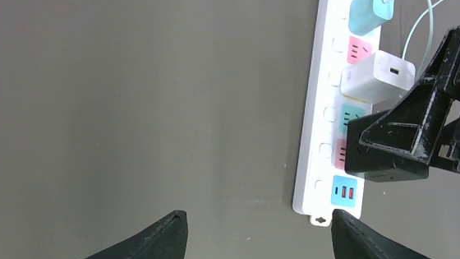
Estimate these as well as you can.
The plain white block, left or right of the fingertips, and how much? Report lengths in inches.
right 4.6 inches
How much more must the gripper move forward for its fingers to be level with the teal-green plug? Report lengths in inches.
approx. 11.1 inches
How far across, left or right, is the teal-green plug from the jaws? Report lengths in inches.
right 4.8 inches
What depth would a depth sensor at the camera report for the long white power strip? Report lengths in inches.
approx. 14.2 inches
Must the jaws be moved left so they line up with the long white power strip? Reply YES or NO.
NO
